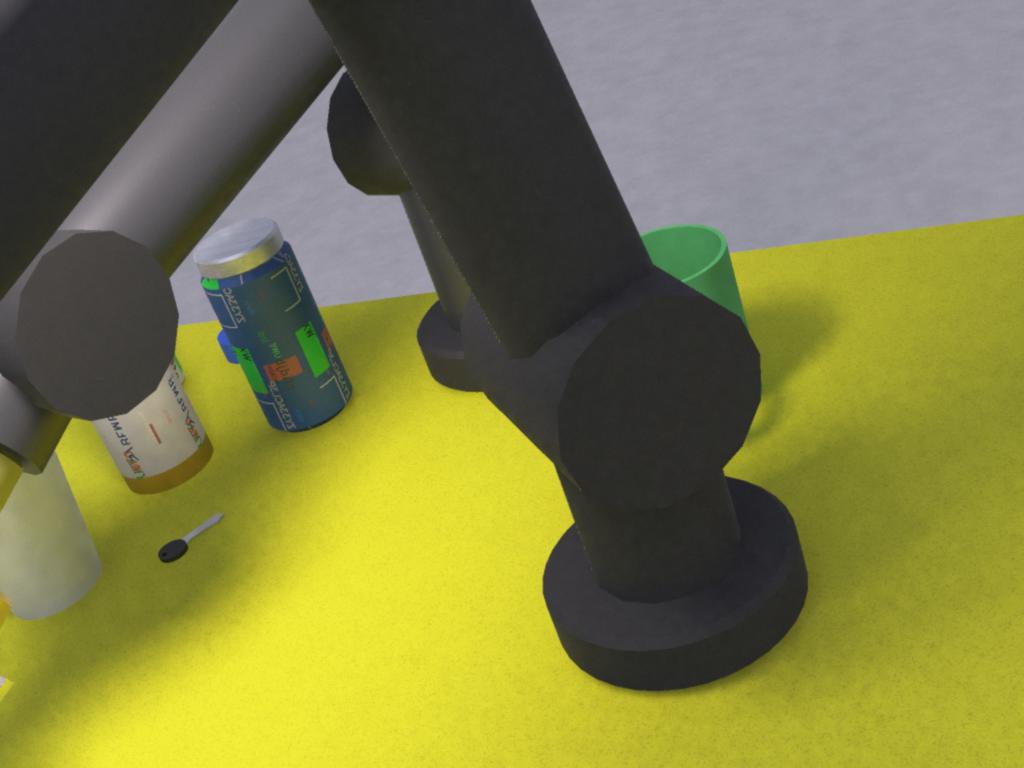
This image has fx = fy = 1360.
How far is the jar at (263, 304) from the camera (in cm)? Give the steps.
Actual span ≈ 15.3 cm
Edges: (227, 226), (320, 424)
Span in the image = √((320 - 227)² + (424 - 226)²) = 219 px
Depth = focal length × actual span / span in the image = 1360 × 15.3 / 219 = 95.0 cm
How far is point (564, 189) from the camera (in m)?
0.546
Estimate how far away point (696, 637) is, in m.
0.634
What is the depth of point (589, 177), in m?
0.555
